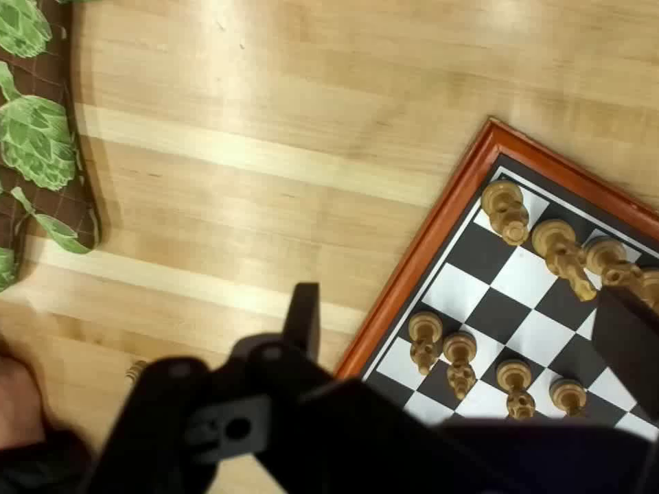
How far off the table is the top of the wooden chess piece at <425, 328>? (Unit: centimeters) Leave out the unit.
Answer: 8.8
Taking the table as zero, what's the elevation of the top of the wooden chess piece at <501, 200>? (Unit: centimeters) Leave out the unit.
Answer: 9.7
